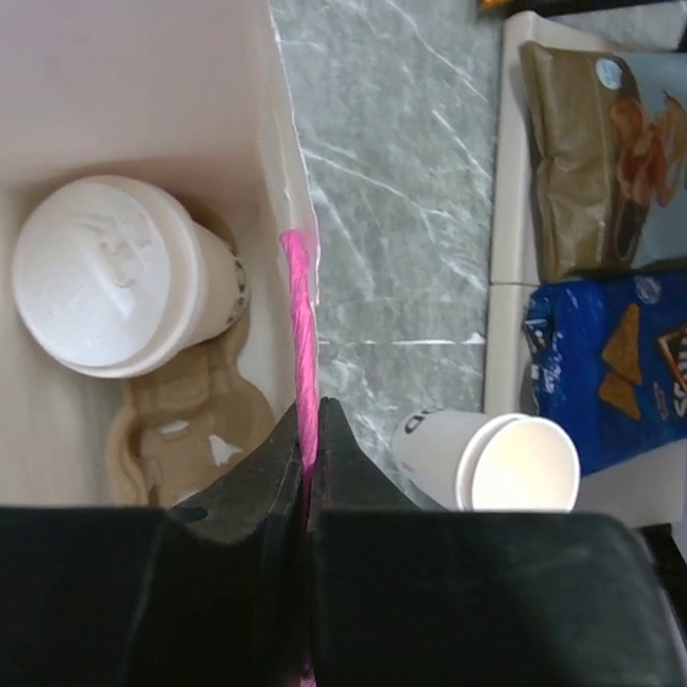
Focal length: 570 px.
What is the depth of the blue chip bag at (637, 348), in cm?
52.4
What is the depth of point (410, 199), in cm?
46.1
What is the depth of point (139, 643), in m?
0.032
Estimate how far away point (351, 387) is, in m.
0.448
